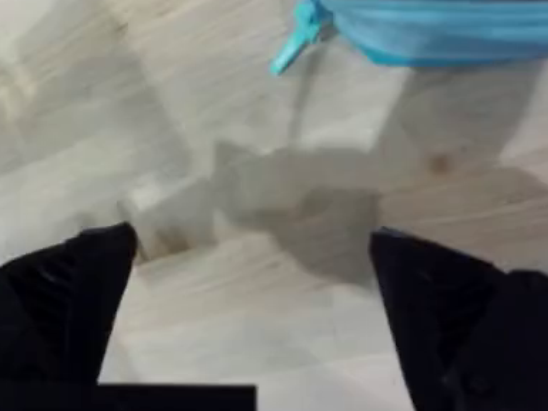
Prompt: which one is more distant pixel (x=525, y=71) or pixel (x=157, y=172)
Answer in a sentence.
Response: Pixel (x=157, y=172) is deeper.

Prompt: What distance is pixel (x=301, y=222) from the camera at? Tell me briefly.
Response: About 311 mm.

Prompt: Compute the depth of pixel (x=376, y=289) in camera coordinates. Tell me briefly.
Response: 308 mm or so.

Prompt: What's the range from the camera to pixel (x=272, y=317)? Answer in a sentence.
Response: The camera is 331 mm from pixel (x=272, y=317).

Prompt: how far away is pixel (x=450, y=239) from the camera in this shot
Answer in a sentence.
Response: Its depth is about 289 mm.

